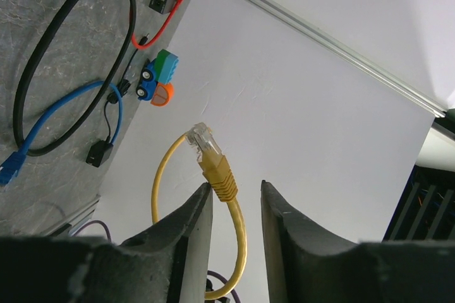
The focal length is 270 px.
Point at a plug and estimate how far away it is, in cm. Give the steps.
Pixel: (100, 151)
Edges: (93, 165), (105, 141)
Size in pixels = √((105 − 93)² + (165 − 141)²) = 27 px
Physical size ≈ 5.3 cm
Distance = focal length × physical size ÷ size in pixels = 270 × 5.3 ÷ 27 = 53.0 cm
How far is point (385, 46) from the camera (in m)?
0.82
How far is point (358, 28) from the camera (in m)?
0.79
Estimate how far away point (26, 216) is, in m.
0.37
